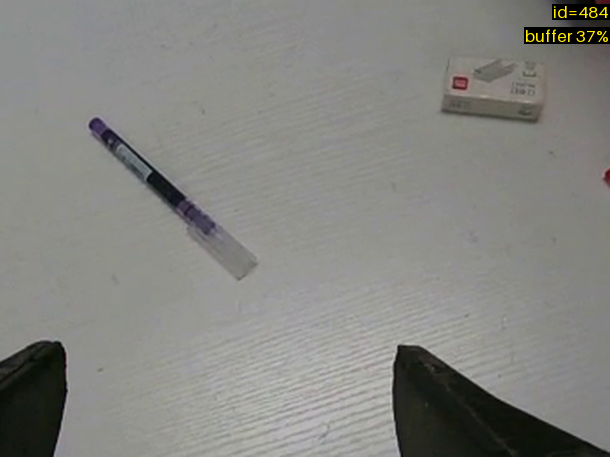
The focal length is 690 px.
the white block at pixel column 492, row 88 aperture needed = 32 millimetres
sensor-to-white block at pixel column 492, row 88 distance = 388 millimetres
